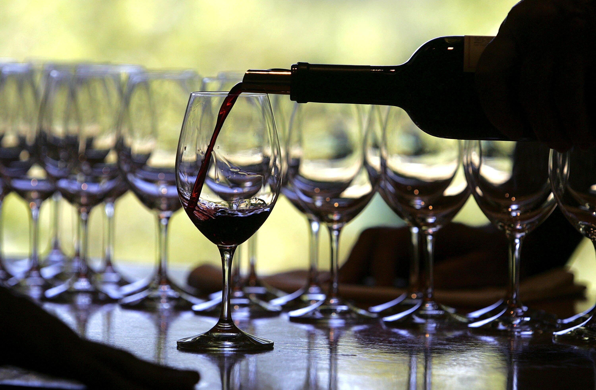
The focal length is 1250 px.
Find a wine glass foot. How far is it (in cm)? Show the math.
Location: (224, 341)
Edges: (177, 341), (272, 341)
Apparent span = 272 − 177 = 95 px
Physical span ≈ 6.5 cm
Distance from the camera = focal length × physical span / apparent span = 1250 × 6.5 / 95 = 85.5 cm
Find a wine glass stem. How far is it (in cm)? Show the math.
Location: (514, 269)
Edges: (514, 307), (515, 233)
Apparent span = √((515 − 514)² + (307 − 233)²) = 74 px
Physical span ≈ 5.9 cm
Distance from the camera = focal length × physical span / apparent span = 1250 × 5.9 / 74 = 99.7 cm
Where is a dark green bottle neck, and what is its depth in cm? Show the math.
Location: (345, 84)
Edges: (291, 83), (404, 86)
Apparent span = √((404 − 291)² + (86 − 83)²) = 113 px
Physical span ≈ 8.1 cm
Distance from the camera = focal length × physical span / apparent span = 1250 × 8.1 / 113 = 89.6 cm
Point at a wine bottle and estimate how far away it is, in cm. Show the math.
Location: (399, 85)
Edges: (244, 75), (535, 137)
Apparent span = √((535 − 244)² + (137 − 75)²) = 298 px
Physical span ≈ 21.8 cm
Distance from the camera = focal length × physical span / apparent span = 1250 × 21.8 / 298 = 91.4 cm
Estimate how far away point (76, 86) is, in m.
1.161
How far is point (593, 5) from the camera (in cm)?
87.6
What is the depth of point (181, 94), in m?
1.107
